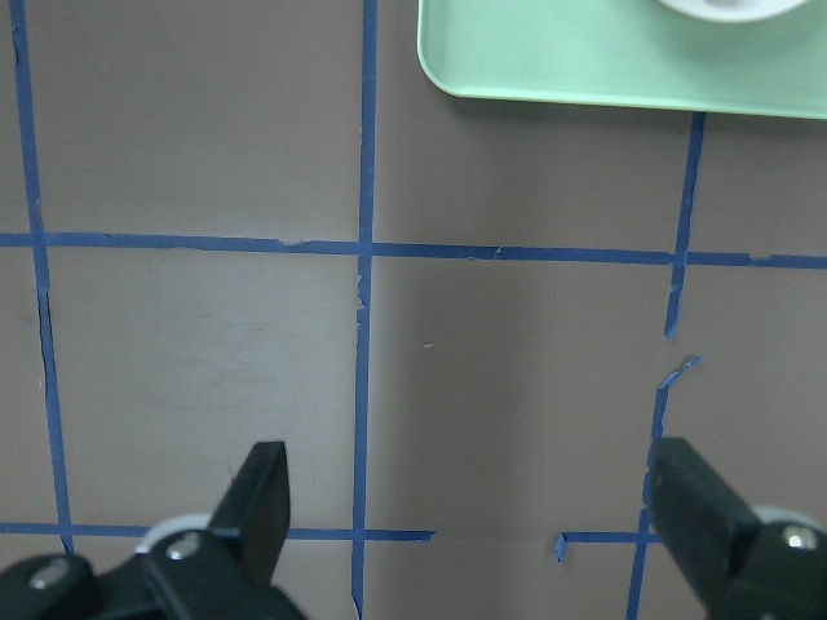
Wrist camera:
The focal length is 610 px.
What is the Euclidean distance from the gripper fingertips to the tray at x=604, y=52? Roughly 36.3 centimetres.
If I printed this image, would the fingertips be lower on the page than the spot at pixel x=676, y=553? No.
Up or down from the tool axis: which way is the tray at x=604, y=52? Up.
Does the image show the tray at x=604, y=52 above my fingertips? Yes.
